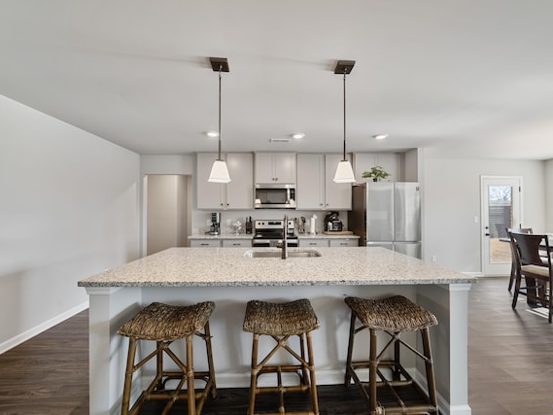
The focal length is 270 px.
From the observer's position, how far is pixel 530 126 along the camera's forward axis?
3.23 meters

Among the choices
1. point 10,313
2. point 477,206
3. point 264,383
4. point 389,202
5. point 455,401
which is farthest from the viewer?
point 477,206

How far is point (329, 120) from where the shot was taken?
3043 mm

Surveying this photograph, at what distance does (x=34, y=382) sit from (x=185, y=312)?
1476mm

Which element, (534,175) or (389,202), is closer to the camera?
(389,202)

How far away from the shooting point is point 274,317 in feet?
5.35

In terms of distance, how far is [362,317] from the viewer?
1573 millimetres

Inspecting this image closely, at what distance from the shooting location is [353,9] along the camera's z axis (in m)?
1.39

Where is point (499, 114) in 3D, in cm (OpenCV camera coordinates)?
(236, -99, 283)

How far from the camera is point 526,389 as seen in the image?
1904 millimetres

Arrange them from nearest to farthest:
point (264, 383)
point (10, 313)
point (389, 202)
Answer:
1. point (264, 383)
2. point (10, 313)
3. point (389, 202)

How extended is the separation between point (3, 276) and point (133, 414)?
1.97m

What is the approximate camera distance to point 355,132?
3.54m

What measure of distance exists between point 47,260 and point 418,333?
12.1 ft

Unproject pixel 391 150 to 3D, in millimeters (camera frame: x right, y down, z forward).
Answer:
(1961, -980, 4590)

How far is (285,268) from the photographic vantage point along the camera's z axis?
1.76 metres

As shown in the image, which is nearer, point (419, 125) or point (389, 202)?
point (419, 125)

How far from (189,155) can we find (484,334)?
4.87m

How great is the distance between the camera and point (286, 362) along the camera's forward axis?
1.98 metres

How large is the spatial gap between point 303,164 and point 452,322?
3464 mm

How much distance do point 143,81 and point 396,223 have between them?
146 inches

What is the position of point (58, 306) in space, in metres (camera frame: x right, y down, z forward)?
(-2.49, 1.13, 3.15)

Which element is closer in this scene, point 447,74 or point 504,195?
point 447,74
